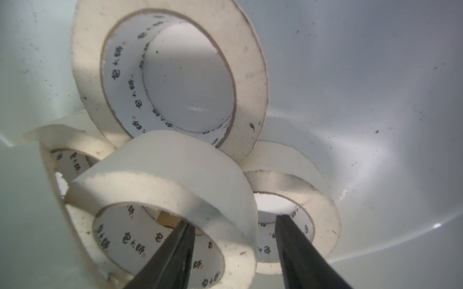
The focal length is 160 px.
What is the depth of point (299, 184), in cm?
10.5
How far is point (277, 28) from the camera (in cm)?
10.2
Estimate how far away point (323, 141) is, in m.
0.128
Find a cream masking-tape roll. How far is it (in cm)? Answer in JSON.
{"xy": [116, 29], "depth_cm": 8.4}
